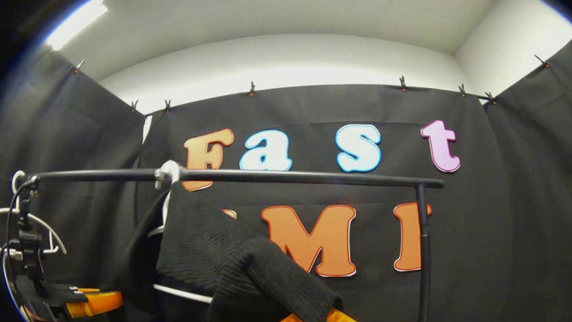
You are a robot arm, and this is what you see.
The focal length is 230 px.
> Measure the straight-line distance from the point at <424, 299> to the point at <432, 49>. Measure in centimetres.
approx. 331.5 centimetres
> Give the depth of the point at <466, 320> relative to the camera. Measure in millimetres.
approx. 508 millimetres
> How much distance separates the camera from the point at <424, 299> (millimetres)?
approx. 273 millimetres
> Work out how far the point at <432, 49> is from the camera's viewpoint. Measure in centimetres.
approx. 222.2 centimetres
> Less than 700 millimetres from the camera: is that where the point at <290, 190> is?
nope
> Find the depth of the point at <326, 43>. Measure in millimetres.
approx. 2213 millimetres
